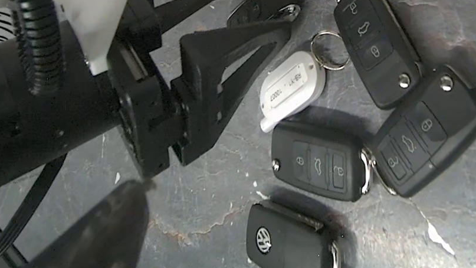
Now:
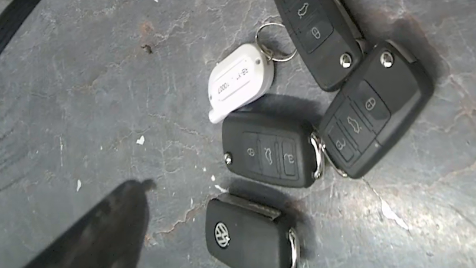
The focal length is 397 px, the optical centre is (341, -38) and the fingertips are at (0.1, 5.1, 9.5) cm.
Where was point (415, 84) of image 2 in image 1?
[474, 110]
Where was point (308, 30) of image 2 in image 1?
[367, 48]
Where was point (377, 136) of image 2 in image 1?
[431, 157]
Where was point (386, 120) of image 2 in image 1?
[442, 142]
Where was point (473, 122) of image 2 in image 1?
out of view
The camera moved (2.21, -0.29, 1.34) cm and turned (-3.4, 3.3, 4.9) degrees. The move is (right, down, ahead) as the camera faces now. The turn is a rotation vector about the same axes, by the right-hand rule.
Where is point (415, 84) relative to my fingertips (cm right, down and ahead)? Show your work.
In image 1: (474, 110)
Lens distortion: small
Corrected for the turn = (474, 110) rotated by (3.4, -3.3, -4.9) degrees = (457, 71)
Disparity in x = 457 - 415 = 42 px
Pixels from centre = 457 - 341 = 116 px
Depth = (focal length × move right - pixels from centre × move ahead) / disparity = (397 × 2.21 - 116 × 1.34) / 42 = (877.37 - 155.44) / 42 = 721.93 / 42 = 17.2 cm
Right of the camera ≈ 3.2 cm
Down from the camera ≈ 4.9 cm
Offset = (right, down, depth) - fingertips = (3.2, 4.9, 17.2) - (0.1, 5.1, 9.5) = (3.1, -0.2, 7.7) cm
Between the fingers? no
